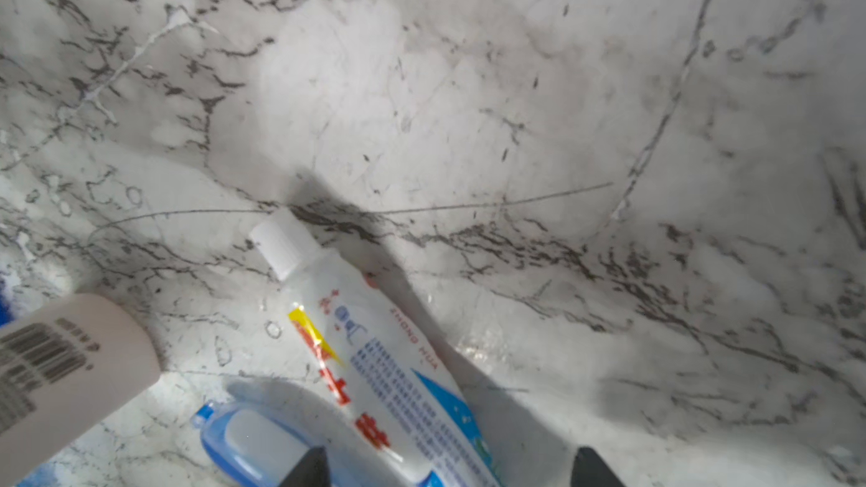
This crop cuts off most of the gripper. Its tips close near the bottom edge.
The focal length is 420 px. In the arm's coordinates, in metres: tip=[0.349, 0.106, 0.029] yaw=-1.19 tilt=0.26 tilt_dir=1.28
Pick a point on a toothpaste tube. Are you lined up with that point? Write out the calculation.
Toothpaste tube: at (382, 387)
Spot straight below the gripper: (460, 457)
Gap right in the image ≈ -0.019 m
Gap up in the image ≈ 0.015 m
Image right, in the arm's axes = (cos(yaw), sin(yaw)) = (cos(-1.19), sin(-1.19)) = (0.372, -0.928)
Image up, in the arm's axes = (-sin(yaw), cos(yaw)) = (0.928, 0.372)
Move = gap right * image right + gap up * image up = -0.019 * (0.372, -0.928) + 0.015 * (0.928, 0.372) = (0.007, 0.023) m
New position = tip + move = (0.349, 0.106) + (0.007, 0.023) = (0.356, 0.129) m
Length of the move = sqrt(0.007^2 + 0.023^2) = 0.024 m
Lined up (within 0.02 m)? 0.024 >= 0.02, so no
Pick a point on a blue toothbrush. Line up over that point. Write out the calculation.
Blue toothbrush: at (258, 443)
Spot straight below the gripper: (460, 457)
Gap right in the image ≈ -0.063 m
Gap up in the image ≈ -0.016 m, ignoring height (the point only appears above the landing spot because of the viewpoint)
Image right, in the arm's axes = (cos(yaw), sin(yaw)) = (cos(-1.19), sin(-1.19)) = (0.372, -0.928)
Image up, in the arm's axes = (-sin(yaw), cos(yaw)) = (0.928, 0.372)
Move = gap right * image right + gap up * image up = -0.063 * (0.372, -0.928) + (-0.016) * (0.928, 0.372) = (-0.038, 0.053) m
New position = tip + move = (0.349, 0.106) + (-0.038, 0.053) = (0.311, 0.159) m
Length of the move = sqrt((-0.038)^2 + 0.053^2) = 0.065 m
Lined up already (within 0.02 m)? 0.065 >= 0.02, so no
